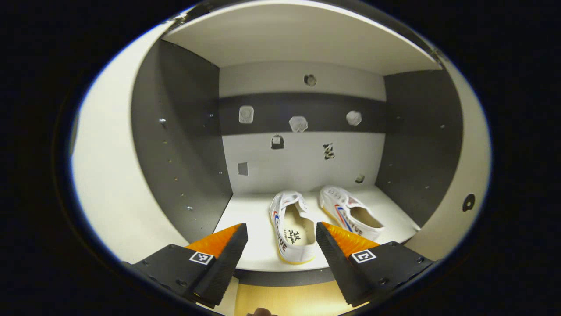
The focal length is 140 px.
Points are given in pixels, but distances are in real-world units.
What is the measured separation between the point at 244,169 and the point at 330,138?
0.261 metres

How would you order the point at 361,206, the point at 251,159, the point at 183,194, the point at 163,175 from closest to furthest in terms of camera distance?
1. the point at 163,175
2. the point at 183,194
3. the point at 361,206
4. the point at 251,159

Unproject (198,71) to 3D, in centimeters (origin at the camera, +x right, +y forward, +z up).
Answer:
(-15.9, 18.7, 19.4)

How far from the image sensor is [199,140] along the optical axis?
23.6 centimetres

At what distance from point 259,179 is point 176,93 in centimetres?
32.8

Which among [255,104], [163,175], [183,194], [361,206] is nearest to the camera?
[163,175]

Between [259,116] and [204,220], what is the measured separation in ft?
0.994

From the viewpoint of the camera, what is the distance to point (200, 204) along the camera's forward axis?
0.719 ft

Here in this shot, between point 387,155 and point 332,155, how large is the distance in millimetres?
193

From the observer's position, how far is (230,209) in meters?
0.339

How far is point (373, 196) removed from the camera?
362 mm

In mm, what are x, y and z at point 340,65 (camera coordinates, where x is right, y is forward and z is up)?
(168, 280, 296)

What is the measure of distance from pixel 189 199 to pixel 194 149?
0.100m

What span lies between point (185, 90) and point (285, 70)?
0.822 ft

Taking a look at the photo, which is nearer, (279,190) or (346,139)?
(346,139)

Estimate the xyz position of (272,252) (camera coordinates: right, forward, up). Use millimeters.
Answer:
(-15, 211, -201)

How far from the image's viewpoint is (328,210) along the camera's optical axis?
0.305 m

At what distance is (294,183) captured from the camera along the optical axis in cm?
40.8

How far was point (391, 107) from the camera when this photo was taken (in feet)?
0.964

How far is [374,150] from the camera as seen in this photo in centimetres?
36.6

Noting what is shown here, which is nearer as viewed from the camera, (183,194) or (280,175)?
(183,194)

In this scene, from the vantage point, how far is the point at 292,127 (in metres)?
0.350

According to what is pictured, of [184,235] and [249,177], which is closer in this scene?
[184,235]
